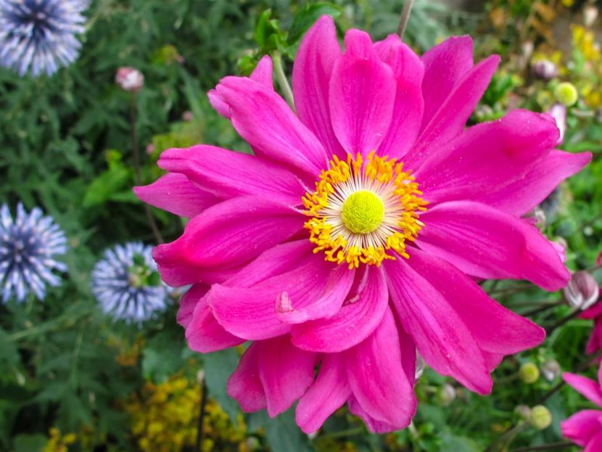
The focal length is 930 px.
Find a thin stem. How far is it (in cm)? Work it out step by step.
Location: (138, 168)
Edge pixels: (132, 93), (158, 242)
Size in pixels = sqrt((158 - 132)^2 + (242 - 93)^2) = 151 px
Actual size ≈ 4.4 cm
Depth = focal length * actual size / size in pixels = 930 * 4.4 / 151 = 27.1 cm
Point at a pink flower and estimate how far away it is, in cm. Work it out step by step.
Location: (360, 227)
Edge pixels: (193, 347), (523, 111)
Size in pixels = sqrt((523 - 193)^2 + (347 - 111)^2) = 406 px
Actual size ≈ 7.8 cm
Depth = focal length * actual size / size in pixels = 930 * 7.8 / 406 = 17.9 cm
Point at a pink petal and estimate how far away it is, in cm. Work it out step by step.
Location: (490, 244)
Edge pixels: (421, 218), (568, 273)
Size in pixels = sqrt((568 - 421)^2 + (273 - 218)^2) = 157 px
Actual size ≈ 3.0 cm
Depth = focal length * actual size / size in pixels = 930 * 3.0 / 157 = 17.8 cm
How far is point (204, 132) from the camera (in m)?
0.350
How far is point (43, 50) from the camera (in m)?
0.304
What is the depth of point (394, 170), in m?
0.187
